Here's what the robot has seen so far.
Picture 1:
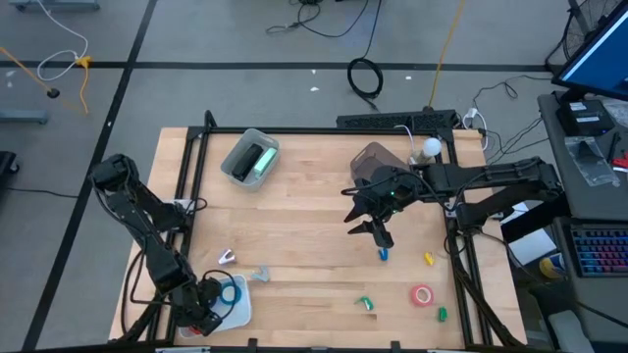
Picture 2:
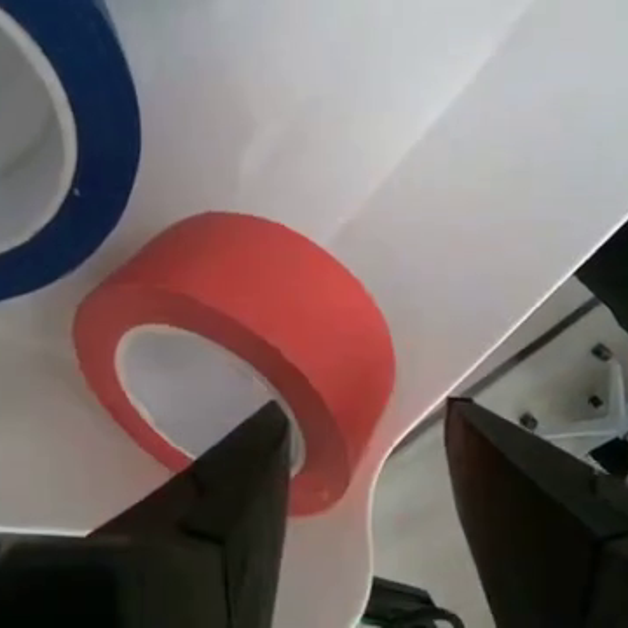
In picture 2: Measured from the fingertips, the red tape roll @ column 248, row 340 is 3.2 centimeters away.
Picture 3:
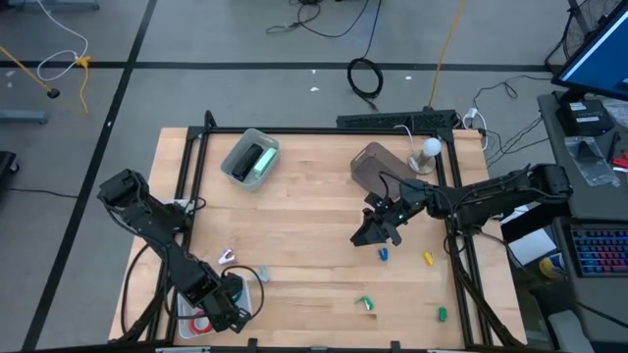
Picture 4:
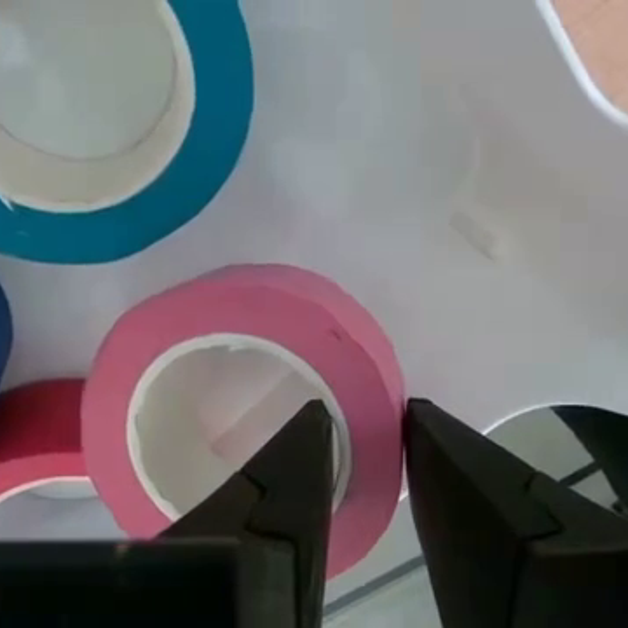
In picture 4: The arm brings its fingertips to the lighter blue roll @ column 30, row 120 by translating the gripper 6.6 centimeters left, 5.4 centimeters up and 2.0 centimeters forward.
